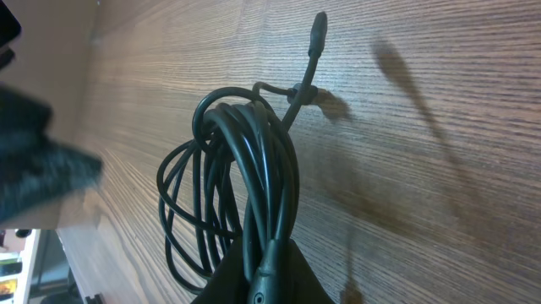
> Give me the direct distance from the surface at (494, 116) to the surface at (292, 278). Answer in m.
About 0.124m.
> Guess how far the surface at (254, 255) is from the lens. Answer in m.
About 0.075m.
> What's the as-the-crow-flies distance from the surface at (423, 136) to the surface at (505, 60)? Answer in m.
About 0.047m.
> How far back from the lens is the surface at (494, 116)? Answer in m.
About 0.125m.
> In three-dimensional space, how far apart are the surface at (339, 141) and the surface at (16, 195)? Answer in m.
About 0.179m.
> Depth comparison between the surface at (423, 136) and the surface at (339, 141): which is farther?
The surface at (339, 141).
> Which is the more faraway one, the surface at (292, 278) or the surface at (505, 60)?
The surface at (505, 60).
> From where this photo was taken, how far away is the surface at (16, 195)? Answer in m.
About 0.134m.
